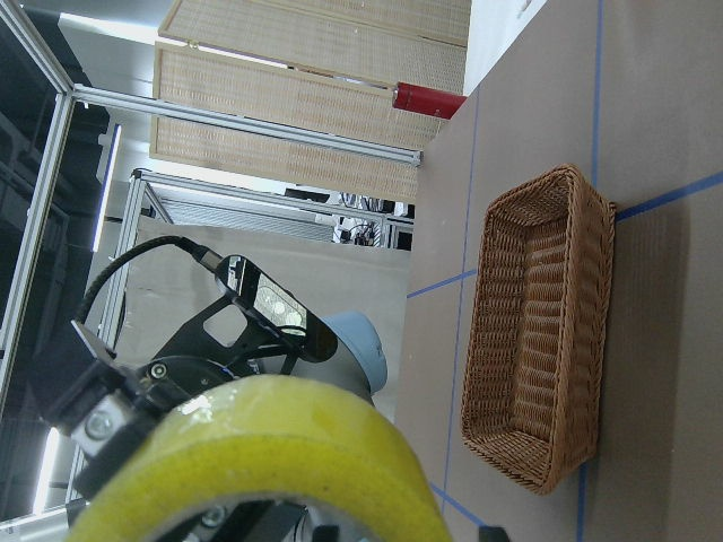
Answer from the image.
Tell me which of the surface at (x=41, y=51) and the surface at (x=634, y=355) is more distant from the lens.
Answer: It's the surface at (x=41, y=51).
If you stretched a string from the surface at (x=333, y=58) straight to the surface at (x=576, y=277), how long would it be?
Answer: About 166.8 cm apart.
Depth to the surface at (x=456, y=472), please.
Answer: That's 88.7 cm.
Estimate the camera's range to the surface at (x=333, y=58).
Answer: That's 194.7 cm.
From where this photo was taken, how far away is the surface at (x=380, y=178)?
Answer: It's roughly 198.0 cm from the lens.
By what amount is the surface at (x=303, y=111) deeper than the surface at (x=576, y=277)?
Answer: Looks like 132.7 cm.
